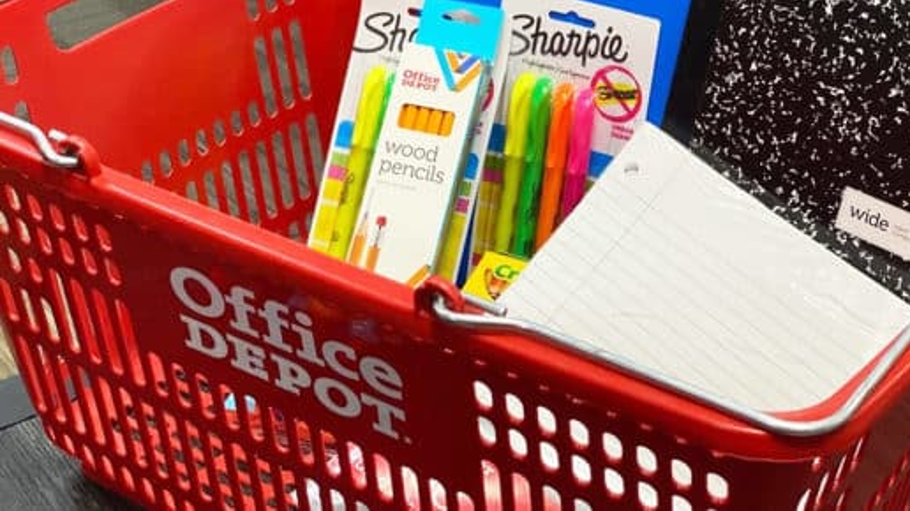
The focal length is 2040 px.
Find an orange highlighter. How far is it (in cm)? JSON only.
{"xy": [554, 162], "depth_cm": 129.6}
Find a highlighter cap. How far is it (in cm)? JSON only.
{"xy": [519, 115], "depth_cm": 129.5}
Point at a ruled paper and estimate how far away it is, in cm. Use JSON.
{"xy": [706, 286], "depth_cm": 113.5}
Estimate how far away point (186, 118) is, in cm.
134.5
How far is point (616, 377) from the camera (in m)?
0.942
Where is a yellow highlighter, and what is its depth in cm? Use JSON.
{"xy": [360, 154], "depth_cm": 129.3}
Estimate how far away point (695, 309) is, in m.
1.125
